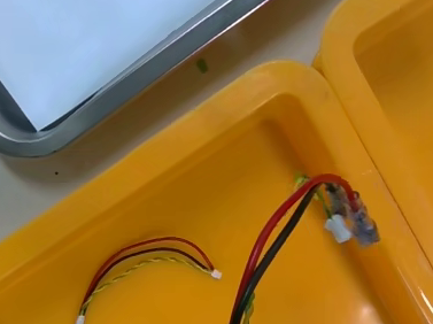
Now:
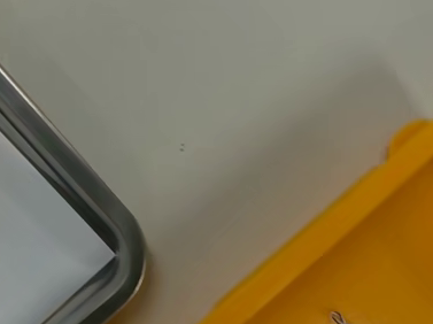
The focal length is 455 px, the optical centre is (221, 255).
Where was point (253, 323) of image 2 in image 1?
out of view
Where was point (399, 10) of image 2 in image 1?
out of view
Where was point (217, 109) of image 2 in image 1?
out of view
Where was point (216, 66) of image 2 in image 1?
out of view
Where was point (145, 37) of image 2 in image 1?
out of view
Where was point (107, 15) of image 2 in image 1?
out of view
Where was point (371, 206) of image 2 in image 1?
out of view
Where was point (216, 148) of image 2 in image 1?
out of view
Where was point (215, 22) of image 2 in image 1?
out of view
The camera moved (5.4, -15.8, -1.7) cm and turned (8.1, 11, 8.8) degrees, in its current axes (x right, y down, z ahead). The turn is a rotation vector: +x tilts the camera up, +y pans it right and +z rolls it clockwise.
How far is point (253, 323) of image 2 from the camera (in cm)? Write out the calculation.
In image 1: out of view, so can't triangulate
Depth by eye ≈ 31.3 cm
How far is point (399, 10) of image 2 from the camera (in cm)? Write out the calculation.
In image 1: out of view, so can't triangulate
Depth by eye ≈ 32.5 cm
